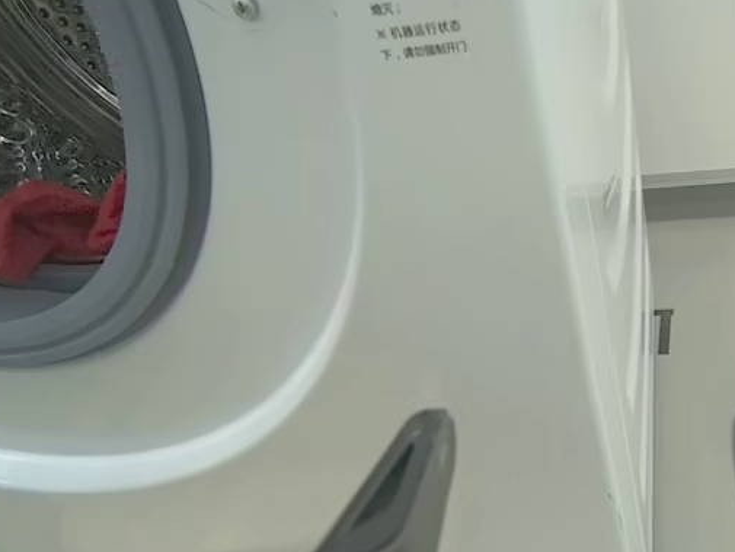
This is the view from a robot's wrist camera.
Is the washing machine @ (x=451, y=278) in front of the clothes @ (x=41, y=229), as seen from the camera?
yes
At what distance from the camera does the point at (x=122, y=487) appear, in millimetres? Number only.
422
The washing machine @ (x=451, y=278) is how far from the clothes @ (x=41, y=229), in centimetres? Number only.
27.9
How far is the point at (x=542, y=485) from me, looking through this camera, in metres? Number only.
0.343
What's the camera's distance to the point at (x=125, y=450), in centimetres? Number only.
42.7
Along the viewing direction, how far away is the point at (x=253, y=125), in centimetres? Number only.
30.4
